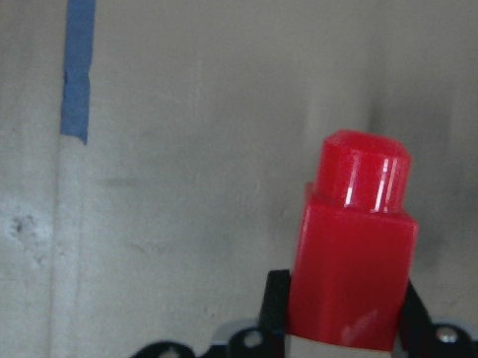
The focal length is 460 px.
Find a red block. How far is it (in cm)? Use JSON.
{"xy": [358, 234], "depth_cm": 12.6}
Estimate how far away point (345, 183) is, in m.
0.131
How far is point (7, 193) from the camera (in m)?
0.172
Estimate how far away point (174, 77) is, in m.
0.170
